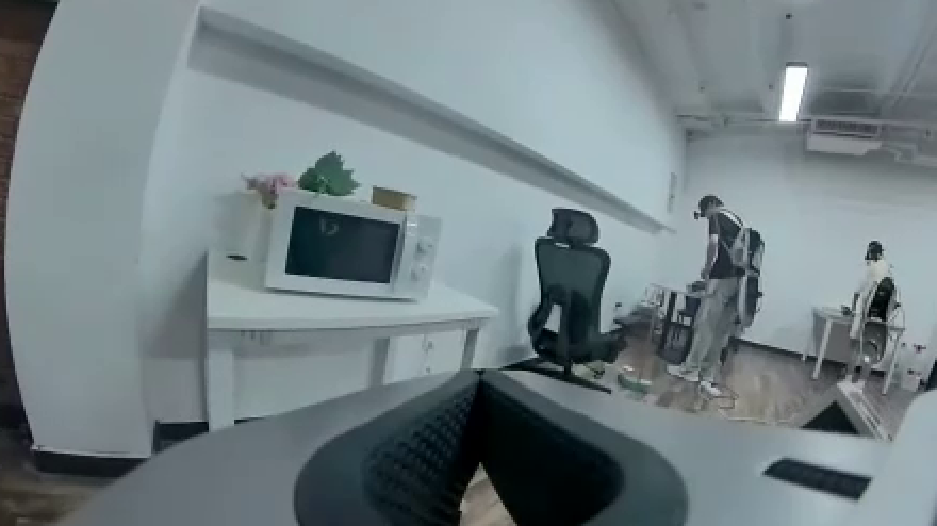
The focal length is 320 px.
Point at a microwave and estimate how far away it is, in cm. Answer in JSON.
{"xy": [324, 245], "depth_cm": 74.0}
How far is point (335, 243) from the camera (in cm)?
75.5
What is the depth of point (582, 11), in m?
2.002
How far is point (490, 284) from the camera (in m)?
1.880
